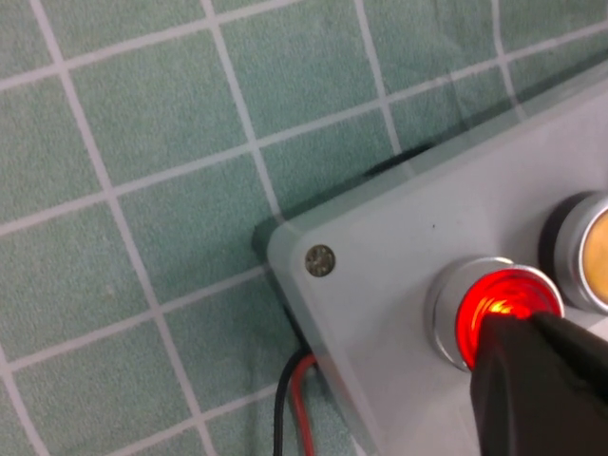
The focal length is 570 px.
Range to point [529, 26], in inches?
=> 8.0 inches.
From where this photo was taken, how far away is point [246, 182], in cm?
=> 18.5 centimetres.
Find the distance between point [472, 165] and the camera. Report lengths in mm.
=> 132 millimetres.
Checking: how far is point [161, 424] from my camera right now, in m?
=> 0.184 metres.
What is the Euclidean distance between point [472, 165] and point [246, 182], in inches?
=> 3.1 inches.
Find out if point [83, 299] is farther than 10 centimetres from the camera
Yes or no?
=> Yes.
